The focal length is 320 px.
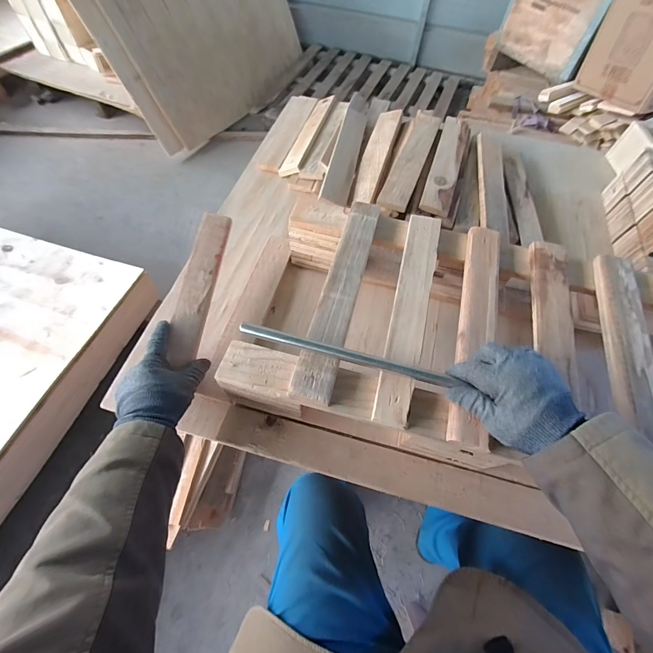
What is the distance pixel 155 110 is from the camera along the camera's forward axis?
1.645 m

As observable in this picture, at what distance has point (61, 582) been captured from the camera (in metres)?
0.249

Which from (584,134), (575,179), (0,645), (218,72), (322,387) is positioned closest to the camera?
(0,645)

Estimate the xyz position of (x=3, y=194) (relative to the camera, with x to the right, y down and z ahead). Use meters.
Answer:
(-1.543, -0.631, 1.507)

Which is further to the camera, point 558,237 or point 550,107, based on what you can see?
point 550,107

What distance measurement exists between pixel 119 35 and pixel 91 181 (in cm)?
68.2

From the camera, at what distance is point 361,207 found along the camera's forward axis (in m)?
0.538

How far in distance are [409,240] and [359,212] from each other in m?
0.097

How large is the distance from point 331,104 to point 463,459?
37.18 inches

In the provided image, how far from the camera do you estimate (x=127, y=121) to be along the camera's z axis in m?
2.026

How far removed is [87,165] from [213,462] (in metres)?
1.761

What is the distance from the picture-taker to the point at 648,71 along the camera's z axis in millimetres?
1062

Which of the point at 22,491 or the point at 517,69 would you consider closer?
the point at 22,491

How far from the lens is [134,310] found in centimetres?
102.8

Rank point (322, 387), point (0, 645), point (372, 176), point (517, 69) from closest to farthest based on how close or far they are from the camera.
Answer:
point (0, 645), point (322, 387), point (372, 176), point (517, 69)

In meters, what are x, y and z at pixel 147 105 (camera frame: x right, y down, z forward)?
(-0.914, -1.128, 1.610)

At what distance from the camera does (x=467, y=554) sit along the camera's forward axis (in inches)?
24.10

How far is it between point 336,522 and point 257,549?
1.830ft

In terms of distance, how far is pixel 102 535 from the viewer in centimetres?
28.0

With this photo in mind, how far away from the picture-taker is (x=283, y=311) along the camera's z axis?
59.6cm

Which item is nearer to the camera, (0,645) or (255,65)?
(0,645)

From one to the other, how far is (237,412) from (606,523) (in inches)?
17.21

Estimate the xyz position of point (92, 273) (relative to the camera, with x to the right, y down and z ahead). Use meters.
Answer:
(-0.783, -0.179, 1.056)
